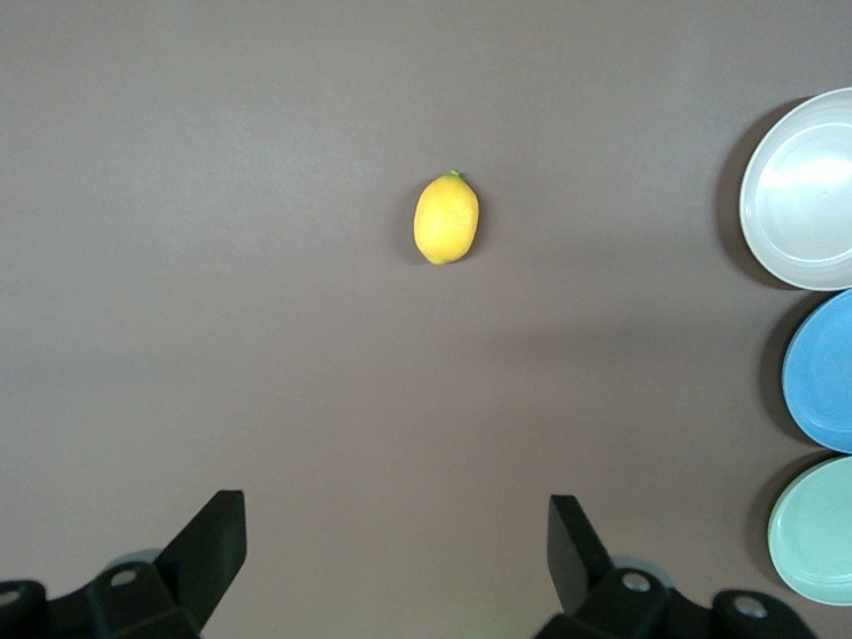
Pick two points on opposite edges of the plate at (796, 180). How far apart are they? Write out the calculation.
Physical size ≈ 17.8 cm
Edges: (796, 107), (796, 285)
Size in pixels = 285 - 107 = 178 px
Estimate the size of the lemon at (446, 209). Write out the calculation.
Physical size ≈ 8.6 cm
Edges: (446, 175), (446, 262)
Size in pixels = 262 - 175 = 87 px
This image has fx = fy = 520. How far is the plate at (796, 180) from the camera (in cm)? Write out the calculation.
Distance = focal length · physical size / size in pixels = 520 · 17.8 / 178 = 52.0 cm
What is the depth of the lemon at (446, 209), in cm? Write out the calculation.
Distance = focal length · physical size / size in pixels = 520 · 8.6 / 87 = 51.4 cm
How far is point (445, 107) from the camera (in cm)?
52.6
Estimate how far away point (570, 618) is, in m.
0.09
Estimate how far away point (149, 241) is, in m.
0.56
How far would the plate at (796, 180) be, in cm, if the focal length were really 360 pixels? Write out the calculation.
Distance = focal length · physical size / size in pixels = 360 · 17.8 / 178 = 36.0 cm
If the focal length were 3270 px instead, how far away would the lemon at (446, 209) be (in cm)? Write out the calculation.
Distance = focal length · physical size / size in pixels = 3270 · 8.6 / 87 = 323.2 cm
